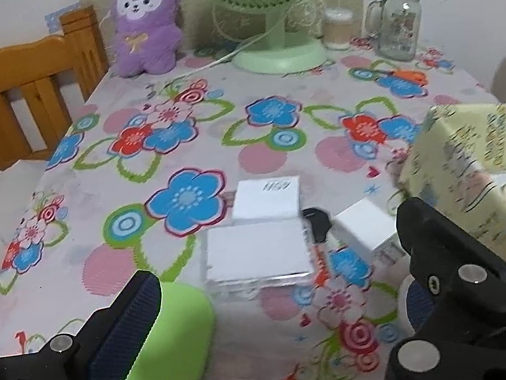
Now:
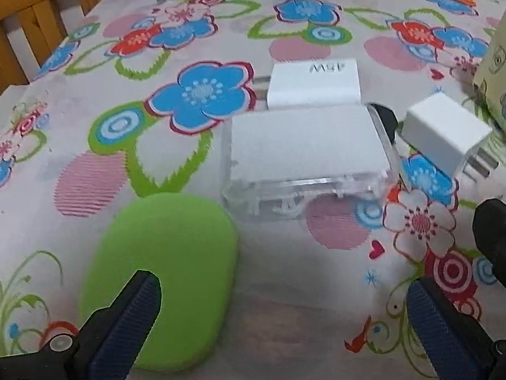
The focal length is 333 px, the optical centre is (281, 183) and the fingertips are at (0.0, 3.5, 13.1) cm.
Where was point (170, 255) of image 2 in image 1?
[169, 326]
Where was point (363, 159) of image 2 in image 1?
[295, 263]
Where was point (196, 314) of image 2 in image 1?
[187, 363]
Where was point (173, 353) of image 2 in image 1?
out of view
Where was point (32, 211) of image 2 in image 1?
[64, 289]
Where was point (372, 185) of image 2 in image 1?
[302, 279]
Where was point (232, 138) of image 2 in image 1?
[208, 247]
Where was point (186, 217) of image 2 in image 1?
[179, 301]
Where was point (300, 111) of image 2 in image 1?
[255, 225]
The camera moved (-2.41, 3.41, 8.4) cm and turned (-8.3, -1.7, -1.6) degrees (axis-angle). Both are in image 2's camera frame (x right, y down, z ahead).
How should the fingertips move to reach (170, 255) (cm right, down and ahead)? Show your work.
Match in image 1: (169, 326)
Lens distortion: too large to triangulate
Depth ≈ 14.7 cm
Right of the camera ≈ -5.2 cm
Down from the camera ≈ 3.4 cm
Offset = (right, down, depth) - fingertips = (-5.2, 3.4, 14.7) - (0.0, 3.5, 13.1) = (-5.2, -0.1, 1.6) cm
Between the fingers? no
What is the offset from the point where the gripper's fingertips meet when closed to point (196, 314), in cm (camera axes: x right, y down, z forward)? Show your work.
Match in image 1: (187, 363)
Lens distortion: too large to triangulate
Depth ≈ 13.0 cm
Right of the camera ≈ -3.6 cm
Down from the camera ≈ 5.6 cm
Offset = (right, down, depth) - fingertips = (-3.6, 5.6, 13.0) - (0.0, 3.5, 13.1) = (-3.6, 2.1, -0.1) cm
Between the fingers? no
